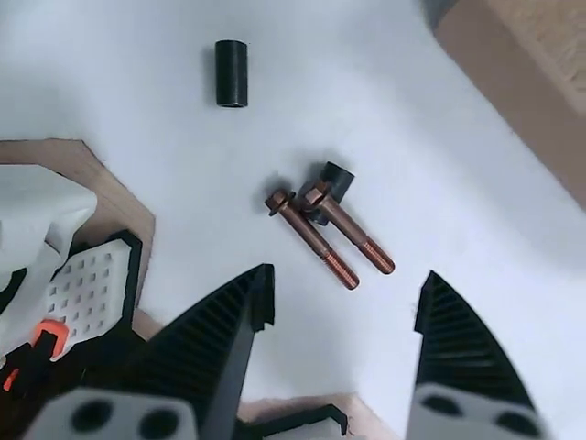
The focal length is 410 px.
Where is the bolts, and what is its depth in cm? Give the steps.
Location: (316, 240)
Opposite edges: (273, 193), (346, 287)
Apparent size = √((346 − 273)² + (287 − 193)²) = 119 px
Actual size ≈ 6.9 cm
Depth = focal length × actual size ÷ apparent size = 410 × 6.9 ÷ 119 = 23.8 cm
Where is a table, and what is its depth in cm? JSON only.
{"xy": [385, 82], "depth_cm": 22.5}
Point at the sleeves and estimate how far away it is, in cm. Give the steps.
Location: (233, 72)
Opposite edges: (231, 39), (231, 107)
Apparent size = 107 − 39 = 68 px
Actual size ≈ 3.4 cm
Depth = focal length × actual size ÷ apparent size = 410 × 3.4 ÷ 68 = 20.5 cm
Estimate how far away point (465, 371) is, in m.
0.085
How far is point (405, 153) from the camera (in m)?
0.231
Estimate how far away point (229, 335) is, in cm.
10.1
